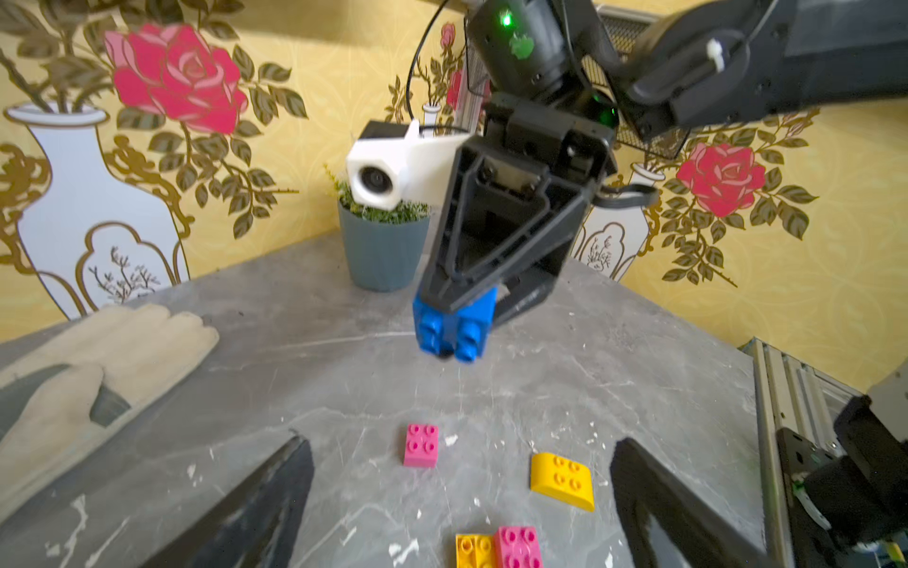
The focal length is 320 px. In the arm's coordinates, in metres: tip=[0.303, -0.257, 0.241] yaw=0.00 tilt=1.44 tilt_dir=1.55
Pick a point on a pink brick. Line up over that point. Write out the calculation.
Pink brick: at (421, 454)
Going straight down, the gripper lands: below the picture
Error right in the picture ≈ 0.004 m
Error up in the picture ≈ 0.109 m
Picture right, in the arm's axes = (cos(yaw), sin(yaw)) = (cos(0.00), sin(0.00)) = (1.000, 0.000)
Picture up, in the arm's axes = (-sin(yaw), cos(yaw)) = (0.000, 1.000)
Move = error right · picture right + error up · picture up = 0.004 · (1.000, 0.000) + 0.109 · (0.000, 1.000) = (0.004, 0.109) m
New position = tip + move = (0.303, -0.257) + (0.004, 0.109) = (0.307, -0.148) m
Distance to move = √(0.004² + 0.109²) = 0.109 m
Lined up already (within 0.02 m)? 0.109 ≥ 0.02, so no
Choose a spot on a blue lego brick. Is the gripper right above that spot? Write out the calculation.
Blue lego brick: at (446, 332)
Going straight down, the gripper lands: below the picture
Error right in the picture ≈ -0.003 m
Error up in the picture ≈ 0.060 m
Picture right, in the arm's axes = (cos(yaw), sin(yaw)) = (cos(0.00), sin(0.00)) = (1.000, 0.000)
Picture up, in the arm's axes = (-sin(yaw), cos(yaw)) = (0.000, 1.000)
Move = error right · picture right + error up · picture up = -0.003 · (1.000, 0.000) + 0.060 · (0.000, 1.000) = (-0.003, 0.060) m
New position = tip + move = (0.303, -0.257) + (-0.003, 0.060) = (0.300, -0.197) m
Distance to move = √((-0.003)² + 0.060²) = 0.060 m
Lined up (within 0.02 m)? 0.060 ≥ 0.02, so no
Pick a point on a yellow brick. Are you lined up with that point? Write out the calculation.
Yellow brick: at (559, 478)
Going straight down, the gripper lands: below the picture
Error right in the picture ≈ 0.141 m
Error up in the picture ≈ 0.100 m
Picture right, in the arm's axes = (cos(yaw), sin(yaw)) = (cos(0.00), sin(0.00)) = (1.000, 0.000)
Picture up, in the arm's axes = (-sin(yaw), cos(yaw)) = (0.000, 1.000)
Move = error right · picture right + error up · picture up = 0.141 · (1.000, 0.000) + 0.100 · (0.000, 1.000) = (0.141, 0.100) m
New position = tip + move = (0.303, -0.257) + (0.141, 0.100) = (0.444, -0.157) m
Distance to move = √(0.141² + 0.100²) = 0.173 m
Lined up (within 0.02 m)? 0.173 ≥ 0.02, so no
